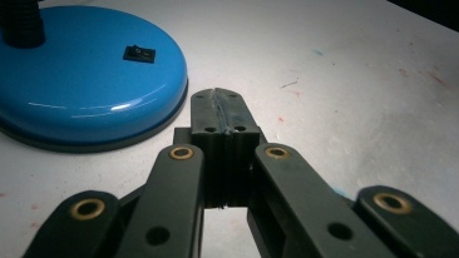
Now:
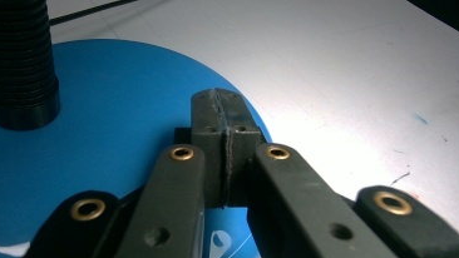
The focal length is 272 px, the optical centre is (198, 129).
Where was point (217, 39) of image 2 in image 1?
[160, 9]
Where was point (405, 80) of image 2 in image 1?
[313, 30]
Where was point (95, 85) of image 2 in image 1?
[66, 28]
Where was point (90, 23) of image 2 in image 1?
[63, 3]
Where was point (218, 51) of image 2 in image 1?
[160, 17]
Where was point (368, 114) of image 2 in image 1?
[274, 50]
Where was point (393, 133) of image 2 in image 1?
[291, 61]
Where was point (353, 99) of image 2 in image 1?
[264, 42]
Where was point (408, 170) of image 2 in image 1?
[296, 80]
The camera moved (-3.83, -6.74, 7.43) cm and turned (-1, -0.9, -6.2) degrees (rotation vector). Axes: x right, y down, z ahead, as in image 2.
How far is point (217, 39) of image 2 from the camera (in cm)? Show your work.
Match in image 1: (160, 9)
Lens distortion: small
With the camera's turn undone = (160, 9) rotated by (1, 0.9, 6.2) degrees = (178, 0)
Shift in x = 178 - 217 = -39 px
Pixels from centre = 178 - 198 = -20 px
Depth = (focal length * move right - pixels from centre * move ahead) / shift = (272 * (-3.83) - (-20) * 7.43) / (-39) = (-1041.76 - (-148.6)) / (-39) = -893.16 / (-39) = 22.9 cm
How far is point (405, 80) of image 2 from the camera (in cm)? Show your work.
Match in image 1: (313, 30)
Lens distortion: small
With the camera's turn undone = (313, 30) rotated by (1, 0.9, 6.2) degrees = (329, 37)
Shift in x = 329 - 405 = -76 px
Pixels from centre = 329 - 198 = 131 px
Depth = (focal length * move right - pixels from centre * move ahead) / shift = (272 * (-3.83) - 131 * 7.43) / (-76) = (-1041.76 - 973.33) / (-76) = -2015.09 / (-76) = 26.5 cm
